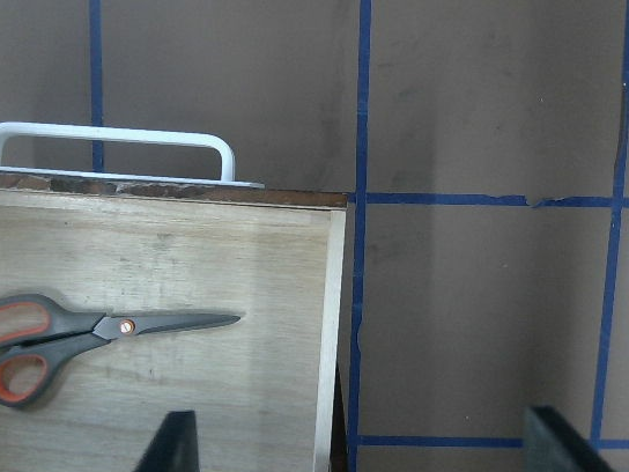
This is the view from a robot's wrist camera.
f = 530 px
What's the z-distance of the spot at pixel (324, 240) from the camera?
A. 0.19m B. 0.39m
B
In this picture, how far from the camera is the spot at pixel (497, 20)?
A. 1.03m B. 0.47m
B
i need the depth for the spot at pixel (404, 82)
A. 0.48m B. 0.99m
A
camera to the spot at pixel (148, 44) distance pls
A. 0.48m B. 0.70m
A
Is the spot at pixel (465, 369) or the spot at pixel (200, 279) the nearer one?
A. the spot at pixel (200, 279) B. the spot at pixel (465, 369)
A
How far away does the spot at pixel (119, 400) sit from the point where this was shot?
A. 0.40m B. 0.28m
A
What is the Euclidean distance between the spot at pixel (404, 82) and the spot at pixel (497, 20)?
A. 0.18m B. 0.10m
B
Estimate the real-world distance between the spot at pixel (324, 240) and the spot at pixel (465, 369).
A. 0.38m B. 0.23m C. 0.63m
B
